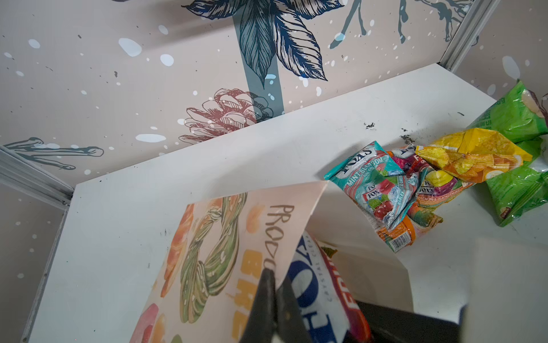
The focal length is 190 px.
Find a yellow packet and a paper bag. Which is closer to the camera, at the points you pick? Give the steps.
Yellow packet: at (474, 154), depth ≈ 30.9 cm
Paper bag: at (238, 233), depth ≈ 11.8 cm
Comparison: 11.8 < 30.9
Closer to the camera: paper bag
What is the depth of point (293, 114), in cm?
56.1
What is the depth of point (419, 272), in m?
0.319
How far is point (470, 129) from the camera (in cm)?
33.5
